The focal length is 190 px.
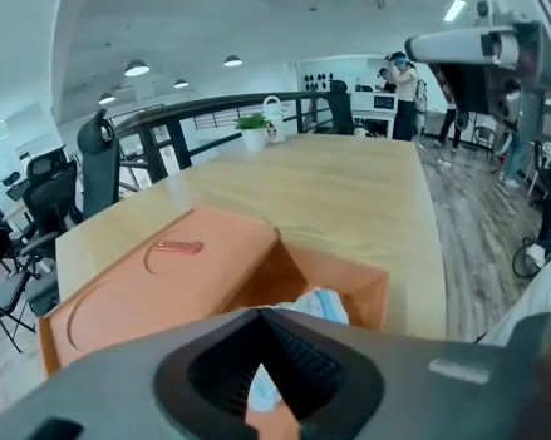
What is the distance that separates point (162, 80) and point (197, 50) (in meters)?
1.36

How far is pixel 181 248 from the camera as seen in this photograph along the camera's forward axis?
0.19 meters

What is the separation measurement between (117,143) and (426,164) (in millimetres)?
4450

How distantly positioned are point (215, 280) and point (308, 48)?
285.05 inches

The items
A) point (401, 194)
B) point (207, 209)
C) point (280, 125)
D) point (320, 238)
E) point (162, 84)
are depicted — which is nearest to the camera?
point (207, 209)

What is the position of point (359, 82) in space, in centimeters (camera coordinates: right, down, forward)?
(278.7, -441.1, 511.0)

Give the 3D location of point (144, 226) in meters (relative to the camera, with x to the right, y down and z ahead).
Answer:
(-0.298, 0.015, 0.377)

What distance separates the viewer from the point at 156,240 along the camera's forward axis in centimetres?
20.6

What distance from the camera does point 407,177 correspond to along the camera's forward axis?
1.538 ft

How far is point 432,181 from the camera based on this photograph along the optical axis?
261.7 centimetres

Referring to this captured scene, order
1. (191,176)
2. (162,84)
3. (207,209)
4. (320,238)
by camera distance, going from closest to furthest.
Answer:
(207,209)
(320,238)
(191,176)
(162,84)

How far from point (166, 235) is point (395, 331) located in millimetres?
283

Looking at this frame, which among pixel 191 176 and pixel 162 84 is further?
pixel 162 84

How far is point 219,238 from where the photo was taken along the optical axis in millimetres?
203

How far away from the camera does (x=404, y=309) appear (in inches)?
7.24

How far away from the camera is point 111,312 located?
0.12 meters

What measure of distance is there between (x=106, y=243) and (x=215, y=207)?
269mm

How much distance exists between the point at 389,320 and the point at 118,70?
688.0 centimetres

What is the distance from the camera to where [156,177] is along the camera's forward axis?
76.2 cm

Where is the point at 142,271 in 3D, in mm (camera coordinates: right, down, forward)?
(-137, 55, 166)

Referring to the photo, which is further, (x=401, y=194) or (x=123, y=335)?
(x=401, y=194)

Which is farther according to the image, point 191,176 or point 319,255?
point 191,176

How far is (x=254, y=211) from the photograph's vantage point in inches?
15.27
